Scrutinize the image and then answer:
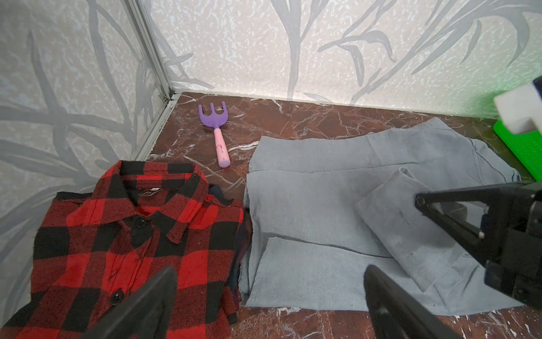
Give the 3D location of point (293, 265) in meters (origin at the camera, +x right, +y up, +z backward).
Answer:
(0.037, -0.147, -0.309)

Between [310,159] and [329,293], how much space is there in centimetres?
25.8

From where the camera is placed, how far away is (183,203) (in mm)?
284

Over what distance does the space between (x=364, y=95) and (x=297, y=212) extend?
45.0 centimetres

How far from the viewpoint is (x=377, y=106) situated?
621mm

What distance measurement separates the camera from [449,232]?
192 mm

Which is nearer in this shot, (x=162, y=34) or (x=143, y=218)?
(x=143, y=218)

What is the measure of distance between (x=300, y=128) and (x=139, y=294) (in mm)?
487

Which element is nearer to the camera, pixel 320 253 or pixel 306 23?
pixel 320 253

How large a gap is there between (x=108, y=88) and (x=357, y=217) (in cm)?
58.6

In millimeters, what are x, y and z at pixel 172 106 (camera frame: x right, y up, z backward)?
(-287, 171, -557)

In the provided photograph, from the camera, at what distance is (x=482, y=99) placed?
0.584 m

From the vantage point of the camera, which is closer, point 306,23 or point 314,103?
point 306,23

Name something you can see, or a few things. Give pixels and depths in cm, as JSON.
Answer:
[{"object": "red-and-black plaid shirt", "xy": [117, 234], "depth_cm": 25.1}]

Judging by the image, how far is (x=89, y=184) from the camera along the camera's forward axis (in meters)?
0.387

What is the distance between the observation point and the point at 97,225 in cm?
24.9

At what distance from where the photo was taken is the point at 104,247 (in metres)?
0.238

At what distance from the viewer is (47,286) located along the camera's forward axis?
0.757 feet
